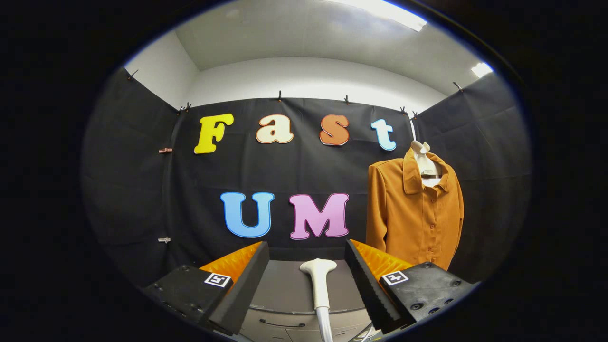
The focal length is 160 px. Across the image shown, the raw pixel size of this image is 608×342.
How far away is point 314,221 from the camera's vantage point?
88.0 centimetres

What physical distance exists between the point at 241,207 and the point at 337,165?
25.98 inches

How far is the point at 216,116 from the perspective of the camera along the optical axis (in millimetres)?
923

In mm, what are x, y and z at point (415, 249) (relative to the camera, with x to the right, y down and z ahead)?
(344, 265, 355)

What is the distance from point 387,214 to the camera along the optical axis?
1.269 ft

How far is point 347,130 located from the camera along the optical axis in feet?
3.359

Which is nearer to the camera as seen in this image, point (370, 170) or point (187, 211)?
point (370, 170)

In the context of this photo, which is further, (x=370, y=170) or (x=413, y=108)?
(x=413, y=108)

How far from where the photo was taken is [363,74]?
47.16 inches

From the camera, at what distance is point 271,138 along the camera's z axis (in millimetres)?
945

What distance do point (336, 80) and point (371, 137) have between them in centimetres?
73.0

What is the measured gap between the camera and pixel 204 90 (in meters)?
0.982

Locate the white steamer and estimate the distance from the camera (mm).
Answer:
[318, 282], 319 mm

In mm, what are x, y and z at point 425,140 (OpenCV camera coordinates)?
(989, -356, 992)

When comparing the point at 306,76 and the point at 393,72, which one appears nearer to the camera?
the point at 306,76

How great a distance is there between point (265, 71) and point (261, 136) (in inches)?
33.25

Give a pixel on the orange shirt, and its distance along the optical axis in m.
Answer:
[414,209], 0.385 m

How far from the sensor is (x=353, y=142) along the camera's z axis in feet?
3.315

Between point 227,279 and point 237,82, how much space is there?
1.523 m
